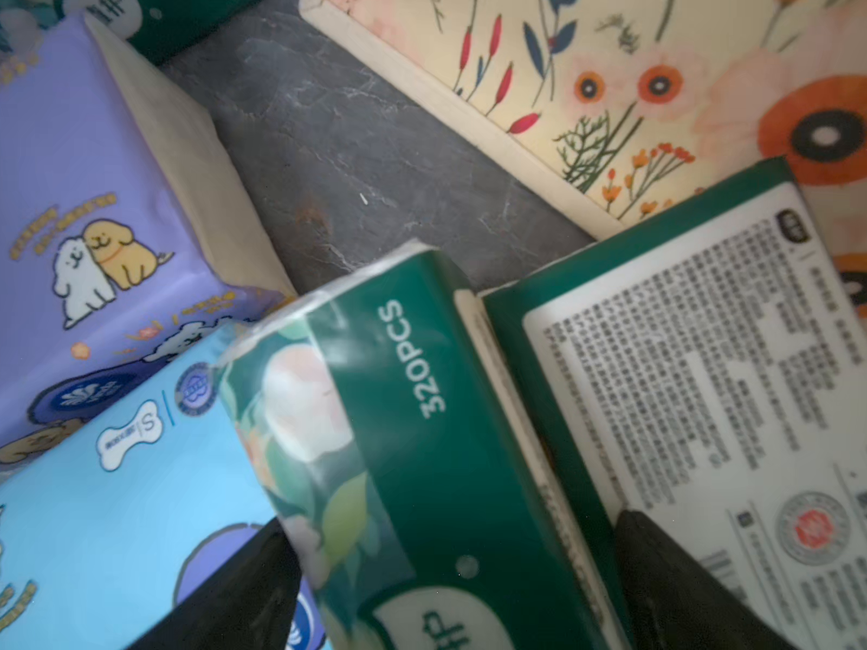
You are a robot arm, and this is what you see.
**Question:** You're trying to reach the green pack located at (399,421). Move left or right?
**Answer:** left

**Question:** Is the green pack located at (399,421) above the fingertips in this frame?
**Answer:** yes

